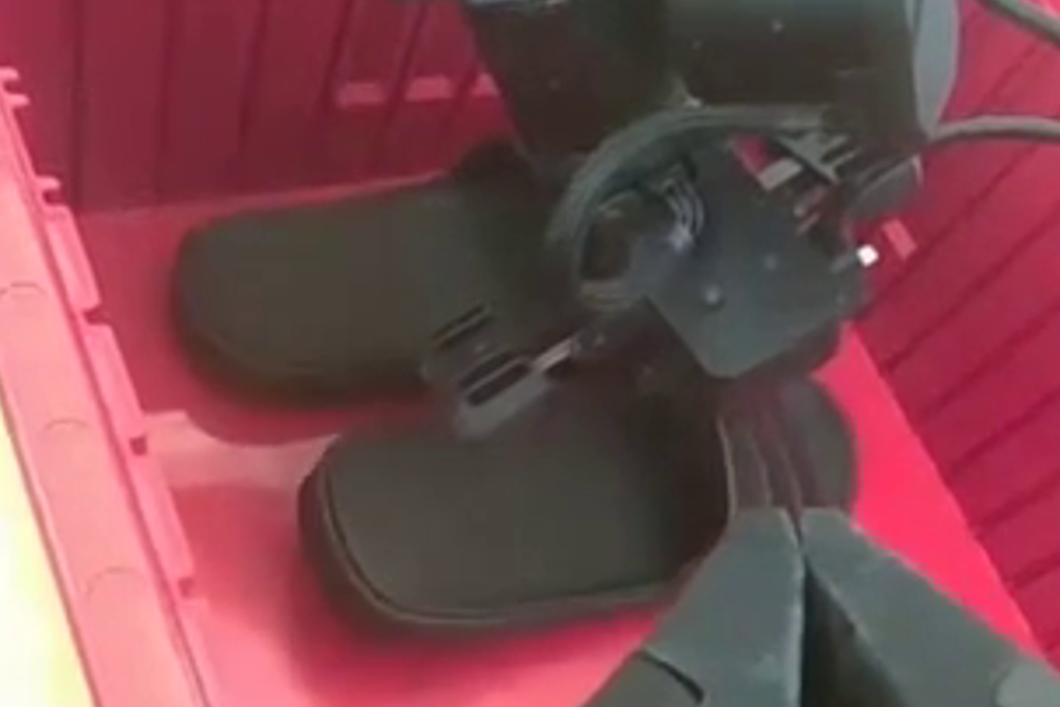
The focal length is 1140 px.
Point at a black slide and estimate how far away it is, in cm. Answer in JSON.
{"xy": [320, 288], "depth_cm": 45.3}
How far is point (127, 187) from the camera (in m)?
0.46
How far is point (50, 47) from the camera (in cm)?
38.3
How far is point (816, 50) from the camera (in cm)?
28.8
